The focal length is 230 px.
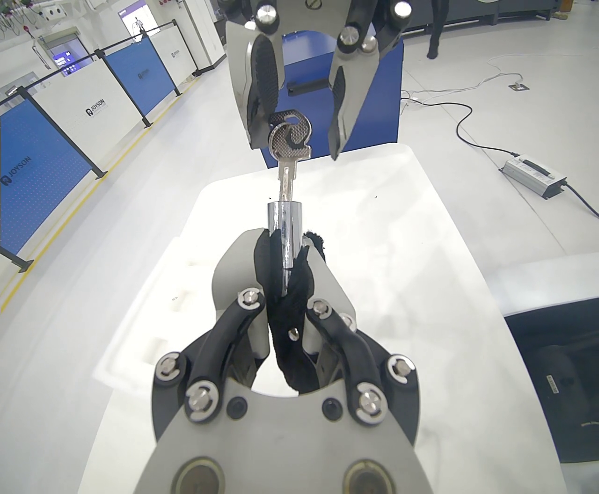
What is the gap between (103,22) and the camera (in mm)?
3327

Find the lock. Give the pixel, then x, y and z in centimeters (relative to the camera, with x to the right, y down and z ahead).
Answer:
[286,223], at (0.0, -1.4, 11.6)

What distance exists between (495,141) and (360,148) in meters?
1.337

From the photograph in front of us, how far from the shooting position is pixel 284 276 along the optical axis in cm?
11.2

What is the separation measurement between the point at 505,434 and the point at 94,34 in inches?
233.96

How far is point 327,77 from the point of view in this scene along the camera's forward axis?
0.522m

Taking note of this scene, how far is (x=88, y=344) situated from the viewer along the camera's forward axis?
48.97 inches

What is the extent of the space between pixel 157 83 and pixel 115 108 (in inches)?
49.39

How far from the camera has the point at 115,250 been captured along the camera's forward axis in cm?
172.2

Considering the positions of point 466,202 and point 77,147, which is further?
point 77,147

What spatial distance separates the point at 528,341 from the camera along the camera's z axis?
50.6cm

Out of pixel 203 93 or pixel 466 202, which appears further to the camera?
pixel 203 93

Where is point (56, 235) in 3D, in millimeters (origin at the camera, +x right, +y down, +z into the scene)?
(-2448, -171, 2229)

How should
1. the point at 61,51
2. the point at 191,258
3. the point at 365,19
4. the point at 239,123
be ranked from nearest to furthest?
the point at 365,19 → the point at 191,258 → the point at 239,123 → the point at 61,51

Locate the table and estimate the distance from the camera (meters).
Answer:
(397, 223), 0.417 meters

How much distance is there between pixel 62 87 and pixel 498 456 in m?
4.300

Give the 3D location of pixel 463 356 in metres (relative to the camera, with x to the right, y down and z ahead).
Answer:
(0.218, 0.130, 0.264)

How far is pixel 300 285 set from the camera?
108 mm

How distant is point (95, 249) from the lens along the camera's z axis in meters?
1.823

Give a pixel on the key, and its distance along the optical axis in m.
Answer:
(289, 137), 0.118 m
